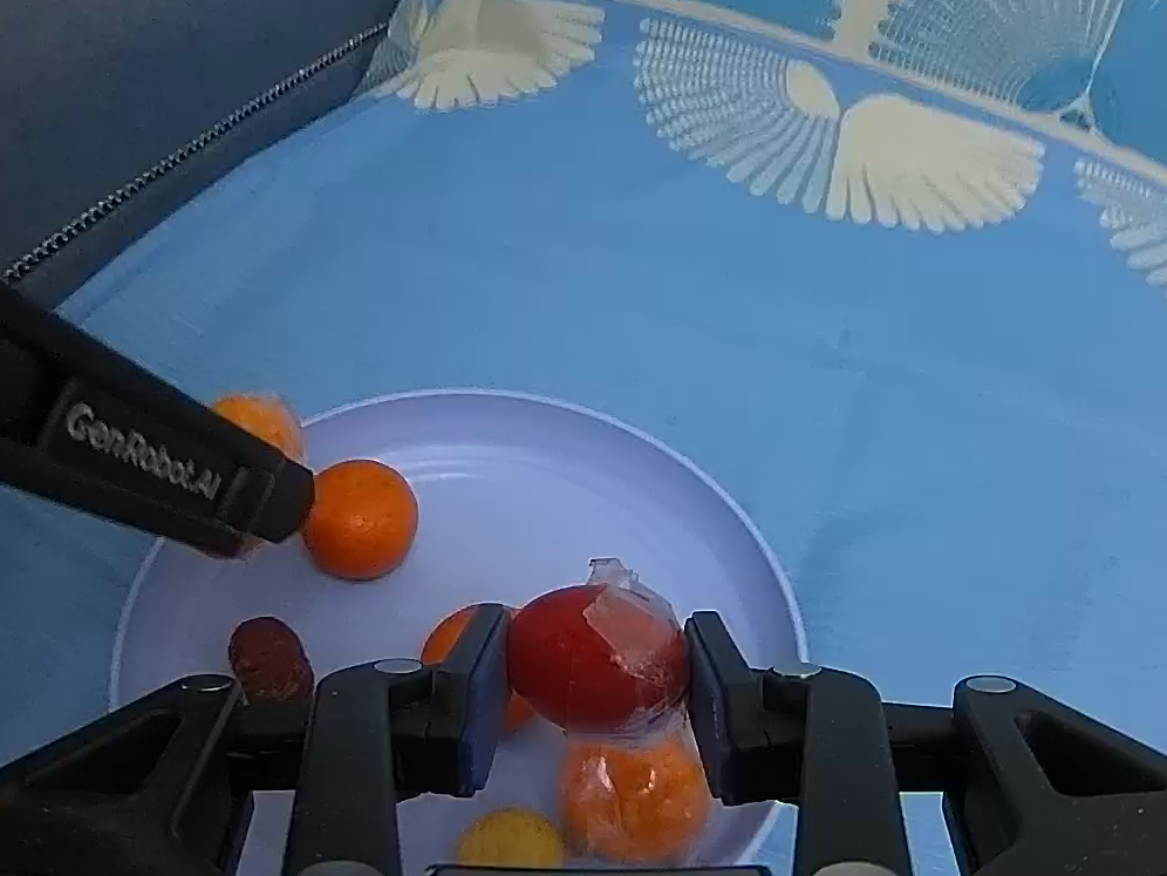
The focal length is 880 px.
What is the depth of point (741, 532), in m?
0.271
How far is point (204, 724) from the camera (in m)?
0.080
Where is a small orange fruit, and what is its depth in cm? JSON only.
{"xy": [362, 524], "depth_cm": 26.2}
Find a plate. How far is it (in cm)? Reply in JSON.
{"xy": [525, 487], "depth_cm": 29.7}
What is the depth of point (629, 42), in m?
0.557
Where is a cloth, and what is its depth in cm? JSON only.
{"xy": [974, 106], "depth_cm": 51.4}
